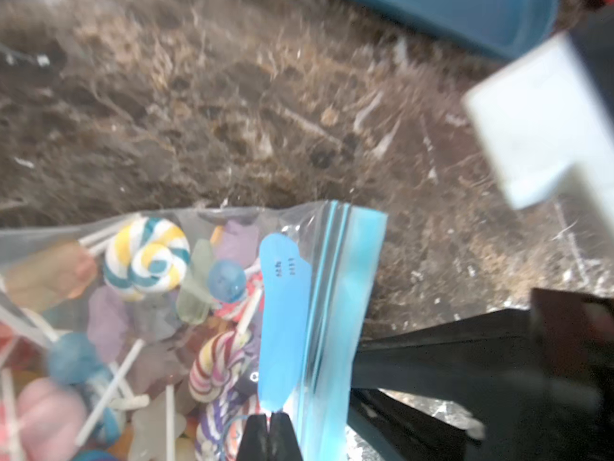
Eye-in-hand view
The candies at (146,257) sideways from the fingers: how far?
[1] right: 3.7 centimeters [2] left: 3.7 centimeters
2
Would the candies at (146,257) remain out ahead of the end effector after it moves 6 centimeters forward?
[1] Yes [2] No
2
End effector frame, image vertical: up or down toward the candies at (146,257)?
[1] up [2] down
1
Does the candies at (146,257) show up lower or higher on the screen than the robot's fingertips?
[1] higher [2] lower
1
